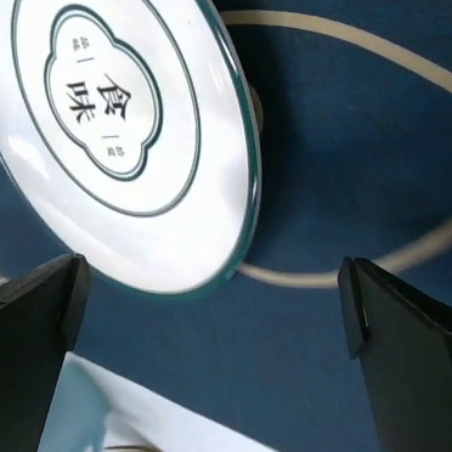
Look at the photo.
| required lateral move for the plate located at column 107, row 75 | left |
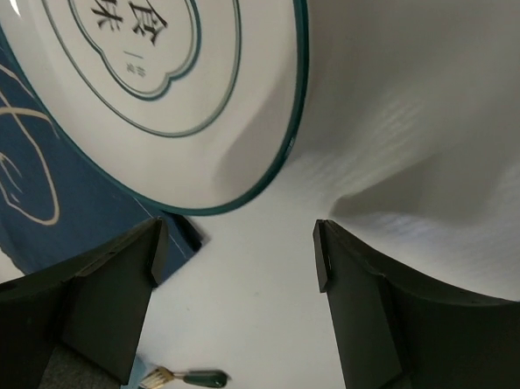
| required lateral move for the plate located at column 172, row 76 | left |
